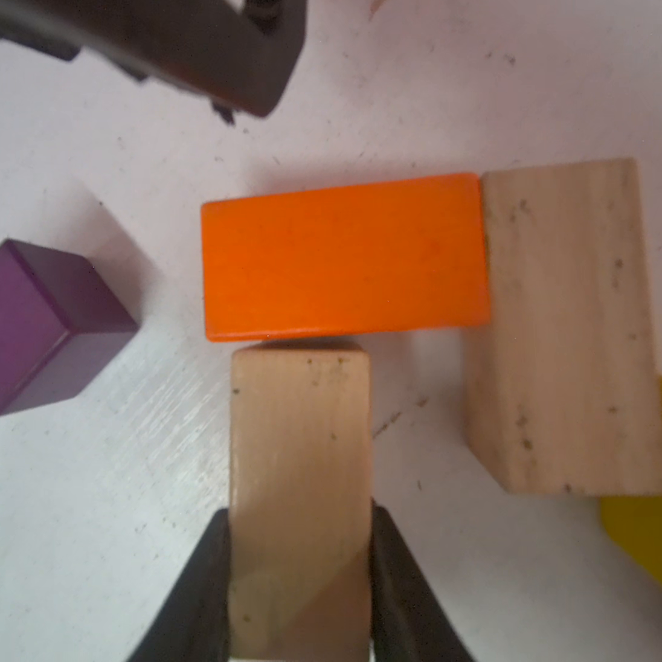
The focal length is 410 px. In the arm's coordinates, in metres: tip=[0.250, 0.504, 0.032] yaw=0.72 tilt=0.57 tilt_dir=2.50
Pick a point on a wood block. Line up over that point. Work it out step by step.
Wood block: at (563, 424)
Going straight down, the gripper lands at: (309, 531)
Offset right in the picture ≈ 0.051 m
Offset up in the picture ≈ 0.027 m
Picture right, in the arm's axes = (cos(yaw), sin(yaw)) = (cos(0.72), sin(0.72)) = (0.752, 0.659)
Picture up, in the arm's axes = (-sin(yaw), cos(yaw)) = (-0.659, 0.752)
Move = offset right × picture right + offset up × picture up = 0.051 × (0.752, 0.659) + 0.027 × (-0.659, 0.752) = (0.021, 0.054) m
Goal = tip + move = (0.250, 0.504) + (0.021, 0.054) = (0.271, 0.558) m
Length of the move = √(0.021² + 0.054²) = 0.058 m
Lined up before moving (within 0.02 m)? 0.058 ≥ 0.02, so no
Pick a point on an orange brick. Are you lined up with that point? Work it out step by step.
Orange brick: at (346, 260)
Going straight down, the gripper lands at: (309, 531)
Offset right in the picture ≈ 0.009 m
Offset up in the picture ≈ 0.057 m
Picture right, in the arm's axes = (cos(yaw), sin(yaw)) = (cos(0.72), sin(0.72)) = (0.752, 0.659)
Picture up, in the arm's axes = (-sin(yaw), cos(yaw)) = (-0.659, 0.752)
Move = offset right × picture right + offset up × picture up = 0.009 × (0.752, 0.659) + 0.057 × (-0.659, 0.752) = (-0.031, 0.049) m
Goal = tip + move = (0.250, 0.504) + (-0.031, 0.049) = (0.219, 0.553) m
Length of the move = √((-0.031)² + 0.049²) = 0.058 m
Lined up (within 0.02 m)? 0.058 ≥ 0.02, so no
